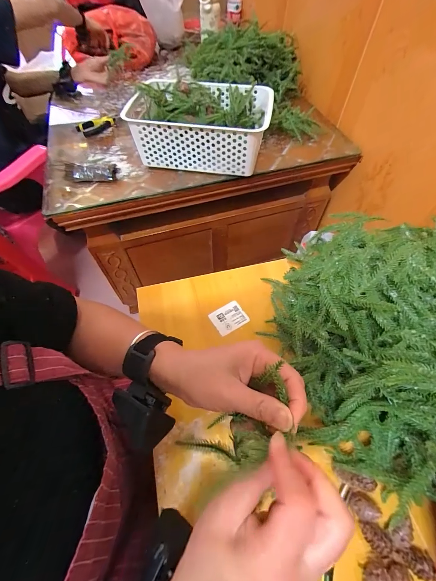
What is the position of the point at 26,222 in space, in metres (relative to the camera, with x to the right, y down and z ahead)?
(-0.680, -0.240, 0.925)

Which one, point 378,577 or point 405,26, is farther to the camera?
point 405,26

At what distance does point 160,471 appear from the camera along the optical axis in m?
0.340

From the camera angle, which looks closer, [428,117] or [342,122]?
[428,117]

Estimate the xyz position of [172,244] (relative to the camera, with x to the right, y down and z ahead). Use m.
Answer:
(-0.135, -0.138, 0.780)

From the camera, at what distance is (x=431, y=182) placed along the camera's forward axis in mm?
534

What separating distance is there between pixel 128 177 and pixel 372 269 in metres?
0.568

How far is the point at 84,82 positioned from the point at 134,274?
0.714 m

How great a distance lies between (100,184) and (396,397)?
2.254ft

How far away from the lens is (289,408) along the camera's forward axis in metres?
0.186

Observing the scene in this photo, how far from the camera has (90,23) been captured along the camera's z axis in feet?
3.130

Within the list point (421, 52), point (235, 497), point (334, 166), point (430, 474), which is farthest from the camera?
point (334, 166)

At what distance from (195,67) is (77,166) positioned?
0.534 metres

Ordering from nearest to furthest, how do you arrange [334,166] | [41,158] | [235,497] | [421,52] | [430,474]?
[235,497], [430,474], [421,52], [334,166], [41,158]

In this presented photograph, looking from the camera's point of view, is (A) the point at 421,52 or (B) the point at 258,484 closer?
(B) the point at 258,484

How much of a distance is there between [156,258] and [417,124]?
0.707 m

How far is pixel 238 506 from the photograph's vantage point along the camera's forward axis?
6.56 inches

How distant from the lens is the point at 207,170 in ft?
2.042

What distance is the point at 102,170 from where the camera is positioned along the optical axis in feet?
1.982

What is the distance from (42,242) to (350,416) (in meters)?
1.481

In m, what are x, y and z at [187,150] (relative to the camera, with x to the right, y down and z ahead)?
(-0.070, -0.315, 0.586)

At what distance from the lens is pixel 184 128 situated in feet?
1.760

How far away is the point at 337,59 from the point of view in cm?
78.2
